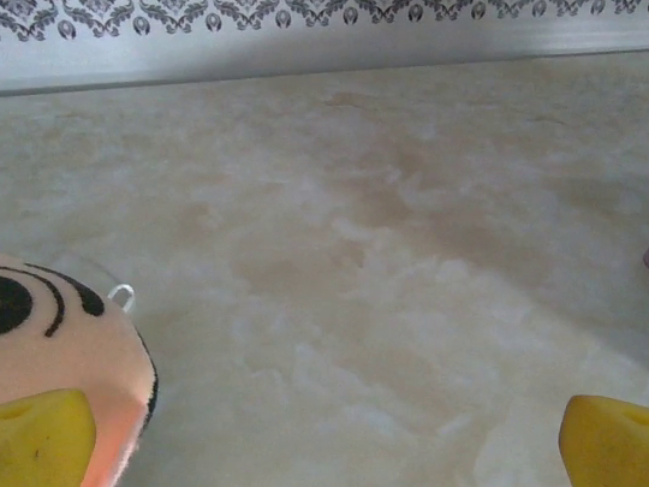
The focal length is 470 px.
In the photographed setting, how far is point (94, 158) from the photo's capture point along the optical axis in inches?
12.71

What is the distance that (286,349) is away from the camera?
20.9 cm

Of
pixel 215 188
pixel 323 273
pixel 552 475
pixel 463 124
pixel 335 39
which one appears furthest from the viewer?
pixel 335 39

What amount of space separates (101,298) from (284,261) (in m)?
0.12

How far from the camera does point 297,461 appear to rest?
0.17 metres

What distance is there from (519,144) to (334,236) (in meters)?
0.17

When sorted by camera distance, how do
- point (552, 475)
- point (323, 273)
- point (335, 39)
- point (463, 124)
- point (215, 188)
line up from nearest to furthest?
1. point (552, 475)
2. point (323, 273)
3. point (215, 188)
4. point (463, 124)
5. point (335, 39)

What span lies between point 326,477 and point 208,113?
0.29m

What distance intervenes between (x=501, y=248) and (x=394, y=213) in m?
0.06

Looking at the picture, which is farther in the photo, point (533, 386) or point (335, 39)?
point (335, 39)

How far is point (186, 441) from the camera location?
17.8 cm

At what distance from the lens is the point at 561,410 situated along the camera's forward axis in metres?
0.19

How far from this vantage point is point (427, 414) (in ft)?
0.61

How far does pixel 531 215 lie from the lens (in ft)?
0.92

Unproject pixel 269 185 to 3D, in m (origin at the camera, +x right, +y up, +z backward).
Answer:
(-0.035, 0.036, -0.300)

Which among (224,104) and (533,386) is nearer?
(533,386)

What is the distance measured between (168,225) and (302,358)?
0.12 meters

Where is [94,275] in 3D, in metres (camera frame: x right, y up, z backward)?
(-0.118, -0.017, -0.241)

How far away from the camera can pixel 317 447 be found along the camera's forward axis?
177 mm

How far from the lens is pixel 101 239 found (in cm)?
26.2

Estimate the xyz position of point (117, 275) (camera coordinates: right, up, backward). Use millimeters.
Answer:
(-106, -17, -241)

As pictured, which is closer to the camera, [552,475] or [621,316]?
[552,475]

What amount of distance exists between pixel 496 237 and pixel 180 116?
250 millimetres
